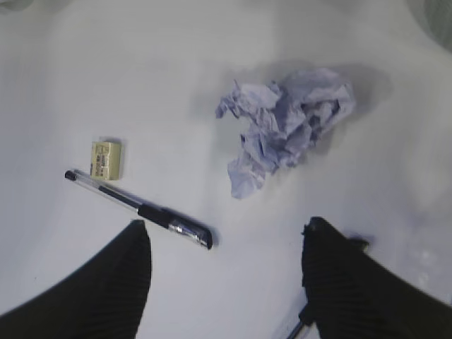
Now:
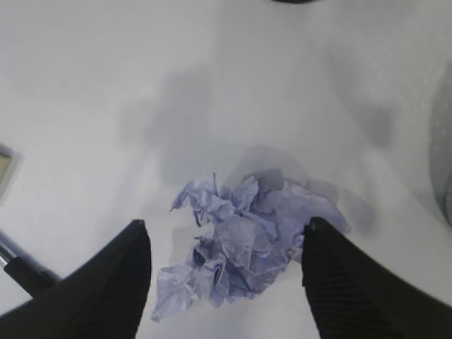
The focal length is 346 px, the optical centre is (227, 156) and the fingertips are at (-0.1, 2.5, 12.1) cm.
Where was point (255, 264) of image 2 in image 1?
[281, 124]
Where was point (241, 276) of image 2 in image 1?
[285, 149]
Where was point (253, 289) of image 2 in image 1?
[295, 153]
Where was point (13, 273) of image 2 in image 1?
[145, 215]
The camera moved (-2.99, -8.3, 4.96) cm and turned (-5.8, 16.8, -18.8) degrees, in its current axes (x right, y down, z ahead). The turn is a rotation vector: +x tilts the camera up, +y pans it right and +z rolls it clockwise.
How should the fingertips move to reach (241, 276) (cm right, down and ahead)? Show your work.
In image 1: (285, 149)
Lens distortion: small
Corrected for the turn = (285, 149) rotated by (5.8, -16.8, 18.8) degrees = (189, 117)
Disparity in y = 117 − 276 = -159 px
Pixels from centre = 117 − 156 = -39 px
Depth = (focal length × move down − pixels from centre × move ahead) ÷ disparity = (346 × (-8.3) − (-39) × 4.96) ÷ (-159) = (-2871.8 − (-193.44)) ÷ (-159) = -2678.36 ÷ (-159) = 16.8 cm
Right of the camera = (x − centre x) × depth ÷ focal length = (241 − 227) × 16.8 ÷ 346 = 0.7 cm
Down from the camera = (y − centre y) × depth ÷ focal length = (276 − 156) × 16.8 ÷ 346 = 5.8 cm
From the fingertips = (right, down, depth) − fingertips = (0.7, 5.8, 16.8) − (-0.1, 2.5, 12.1) = (0.8, 3.3, 4.7) cm
Between the fingers? no
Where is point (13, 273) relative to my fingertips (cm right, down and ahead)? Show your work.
In image 1: (145, 215)
Lens distortion: small
Corrected for the turn = (145, 215) rotated by (5.8, -16.8, 18.8) degrees = (18, 134)
Disparity in y = 134 − 273 = -139 px
Pixels from centre = 134 − 156 = -22 px
Depth = (focal length × move down − pixels from centre × move ahead) ÷ disparity = (346 × (-8.3) − (-22) × 4.96) ÷ (-139) = (-2871.8 − (-109.12)) ÷ (-139) = -2762.68 ÷ (-139) = 19.9 cm
Right of the camera = (x − centre x) × depth ÷ focal length = (13 − 227) × 19.9 ÷ 346 = -12.3 cm
Down from the camera = (y − centre y) × depth ÷ focal length = (273 − 156) × 19.9 ÷ 346 = 6.7 cm
From the fingertips = (right, down, depth) − fingertips = (-12.3, 6.7, 19.9) − (-0.1, 2.5, 12.1) = (-12.2, 4.2, 7.8) cm
Between the fingers? no
